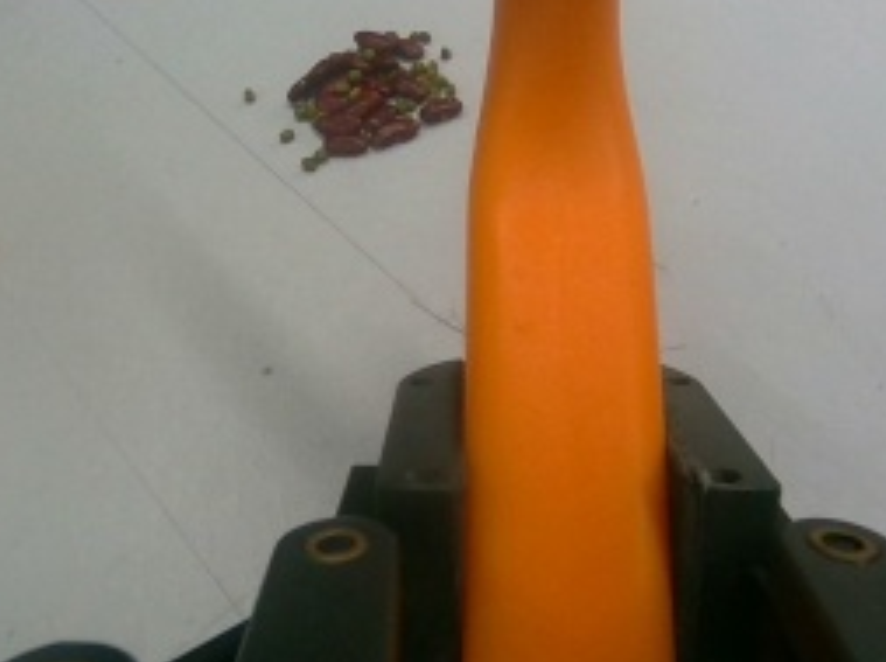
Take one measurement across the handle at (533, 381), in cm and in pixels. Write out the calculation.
Physical size ~ 2.3 cm
Endpoints: (464, 381), (663, 381)
Apparent size = 663 - 464 = 199 px
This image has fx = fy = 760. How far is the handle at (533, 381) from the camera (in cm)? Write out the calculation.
Depth = focal length * physical size / apparent size = 760 * 2.3 / 199 = 8.8 cm
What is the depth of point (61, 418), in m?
0.214
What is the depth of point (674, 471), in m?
0.082
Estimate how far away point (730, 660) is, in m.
0.078
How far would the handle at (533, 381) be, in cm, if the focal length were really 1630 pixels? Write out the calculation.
Depth = focal length * physical size / apparent size = 1630 * 2.3 / 199 = 18.8 cm
